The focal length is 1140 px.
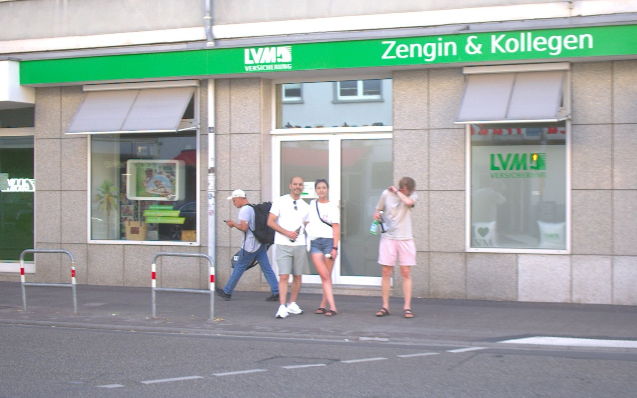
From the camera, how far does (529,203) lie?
15.6 meters

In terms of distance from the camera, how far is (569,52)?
49.0 feet

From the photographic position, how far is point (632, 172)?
15.0 m

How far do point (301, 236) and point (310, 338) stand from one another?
1846 millimetres

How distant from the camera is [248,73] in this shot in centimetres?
1701

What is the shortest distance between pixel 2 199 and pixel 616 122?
10796 mm

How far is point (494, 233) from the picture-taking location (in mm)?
15878

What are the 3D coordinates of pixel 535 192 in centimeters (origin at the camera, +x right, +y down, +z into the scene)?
(301, -4, 1557)

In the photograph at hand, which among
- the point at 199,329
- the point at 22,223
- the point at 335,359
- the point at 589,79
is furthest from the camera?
the point at 22,223

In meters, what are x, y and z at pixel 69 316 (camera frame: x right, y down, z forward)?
(-3.39, 1.65, 15.60)

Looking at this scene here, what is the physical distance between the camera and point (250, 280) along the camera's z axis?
52.6ft

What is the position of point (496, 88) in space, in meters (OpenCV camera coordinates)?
(2.48, -1.46, 15.68)

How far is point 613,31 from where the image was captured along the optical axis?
15.1m

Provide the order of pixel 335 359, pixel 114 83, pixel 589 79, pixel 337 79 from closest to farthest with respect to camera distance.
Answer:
pixel 335 359 → pixel 589 79 → pixel 337 79 → pixel 114 83

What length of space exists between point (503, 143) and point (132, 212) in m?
6.55

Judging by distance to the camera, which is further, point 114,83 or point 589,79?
point 114,83

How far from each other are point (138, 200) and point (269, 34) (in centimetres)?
373

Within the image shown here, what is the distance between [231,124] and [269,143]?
734 millimetres

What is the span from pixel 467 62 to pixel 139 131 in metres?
5.38

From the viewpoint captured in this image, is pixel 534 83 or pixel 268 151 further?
pixel 268 151

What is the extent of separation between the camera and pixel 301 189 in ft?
47.8

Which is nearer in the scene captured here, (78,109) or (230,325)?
(230,325)

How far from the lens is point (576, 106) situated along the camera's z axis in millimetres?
15339
